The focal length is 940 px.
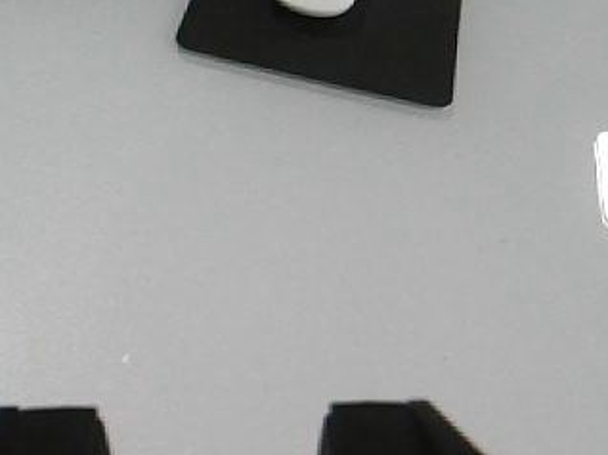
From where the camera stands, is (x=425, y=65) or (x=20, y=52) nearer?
(x=20, y=52)

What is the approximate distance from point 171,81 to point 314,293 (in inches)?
6.22

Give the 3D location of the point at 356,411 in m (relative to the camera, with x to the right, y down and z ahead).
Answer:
(0.006, 0.022, 0.113)

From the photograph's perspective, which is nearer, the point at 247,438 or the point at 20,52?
the point at 247,438

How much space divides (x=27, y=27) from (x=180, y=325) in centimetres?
22.1

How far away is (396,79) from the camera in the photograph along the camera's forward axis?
55.7 centimetres

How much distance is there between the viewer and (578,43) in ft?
2.024

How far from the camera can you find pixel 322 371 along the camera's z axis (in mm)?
417

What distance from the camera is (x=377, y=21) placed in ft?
1.936

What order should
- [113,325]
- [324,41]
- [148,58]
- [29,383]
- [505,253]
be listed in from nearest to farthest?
1. [29,383]
2. [113,325]
3. [505,253]
4. [148,58]
5. [324,41]

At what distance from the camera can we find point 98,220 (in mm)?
446

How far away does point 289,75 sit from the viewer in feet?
1.784

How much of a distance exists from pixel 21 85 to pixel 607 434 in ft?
1.099

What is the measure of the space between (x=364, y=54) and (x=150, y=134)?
148 millimetres

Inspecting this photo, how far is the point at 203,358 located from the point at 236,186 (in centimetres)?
10.6

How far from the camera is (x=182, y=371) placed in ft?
1.319

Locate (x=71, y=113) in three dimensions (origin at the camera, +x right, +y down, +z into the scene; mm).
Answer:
(-123, -61, 490)

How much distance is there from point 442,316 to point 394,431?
347 millimetres

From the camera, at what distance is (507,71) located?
58.4 cm

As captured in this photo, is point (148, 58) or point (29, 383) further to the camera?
point (148, 58)

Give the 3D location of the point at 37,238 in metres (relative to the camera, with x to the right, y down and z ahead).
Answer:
(-0.125, 0.005, 0.433)

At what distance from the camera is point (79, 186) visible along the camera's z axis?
458mm

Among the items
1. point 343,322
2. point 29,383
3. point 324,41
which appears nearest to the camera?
point 29,383
